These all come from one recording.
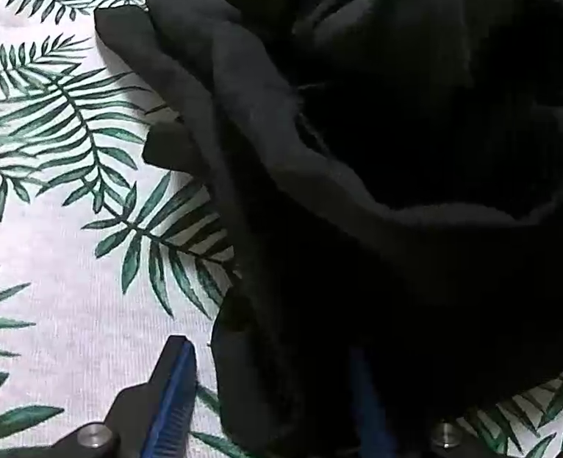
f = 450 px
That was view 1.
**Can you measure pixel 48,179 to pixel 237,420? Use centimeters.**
12.8 cm

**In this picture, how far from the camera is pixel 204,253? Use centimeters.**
16.3 cm

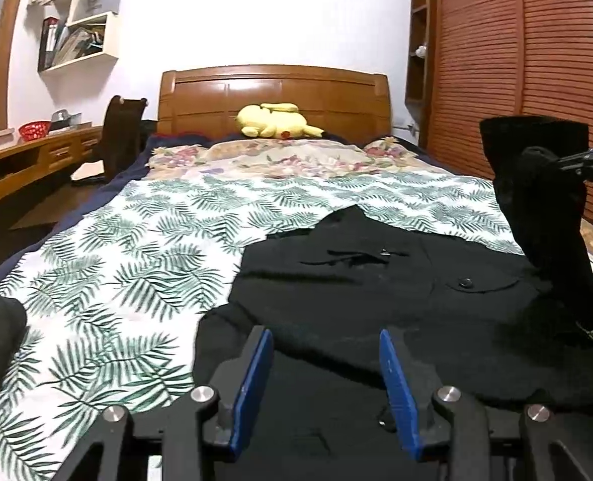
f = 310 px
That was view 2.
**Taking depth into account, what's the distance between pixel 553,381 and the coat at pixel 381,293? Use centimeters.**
23.7 cm

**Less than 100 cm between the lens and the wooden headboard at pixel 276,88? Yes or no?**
No

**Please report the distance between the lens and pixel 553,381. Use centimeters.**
19.5 cm

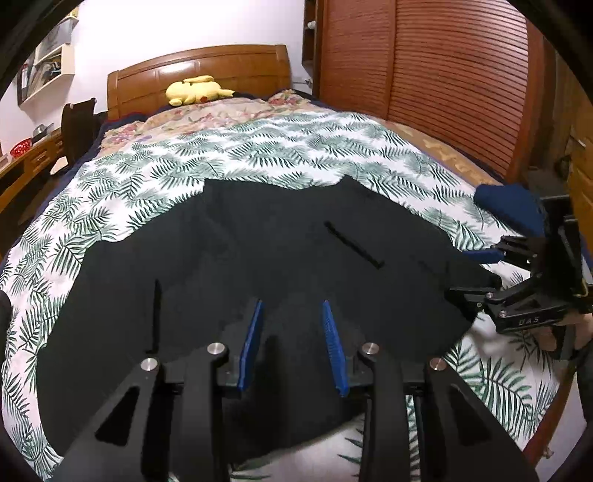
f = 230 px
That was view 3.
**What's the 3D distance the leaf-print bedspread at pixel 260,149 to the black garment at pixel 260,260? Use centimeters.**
42.1 cm

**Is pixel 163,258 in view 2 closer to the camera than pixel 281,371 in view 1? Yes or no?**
No

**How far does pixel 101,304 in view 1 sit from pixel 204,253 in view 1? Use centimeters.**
4.4 cm

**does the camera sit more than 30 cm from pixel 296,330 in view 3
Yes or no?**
No

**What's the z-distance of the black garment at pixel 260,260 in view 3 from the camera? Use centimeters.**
22.0 cm

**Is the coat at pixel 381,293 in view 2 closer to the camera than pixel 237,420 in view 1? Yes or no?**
No

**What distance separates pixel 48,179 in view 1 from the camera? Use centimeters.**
17.3 cm

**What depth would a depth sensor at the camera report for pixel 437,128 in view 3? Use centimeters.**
70.3 cm

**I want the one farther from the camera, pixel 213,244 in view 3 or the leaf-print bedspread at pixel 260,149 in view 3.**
The leaf-print bedspread at pixel 260,149 in view 3

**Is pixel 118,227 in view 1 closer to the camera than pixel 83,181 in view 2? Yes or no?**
Yes

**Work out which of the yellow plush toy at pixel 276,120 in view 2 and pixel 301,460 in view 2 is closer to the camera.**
Pixel 301,460 in view 2

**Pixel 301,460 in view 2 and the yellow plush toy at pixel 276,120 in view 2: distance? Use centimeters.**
162.6 cm

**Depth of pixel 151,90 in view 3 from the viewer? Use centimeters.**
111.4 cm

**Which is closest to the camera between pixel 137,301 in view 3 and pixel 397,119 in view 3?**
Pixel 137,301 in view 3

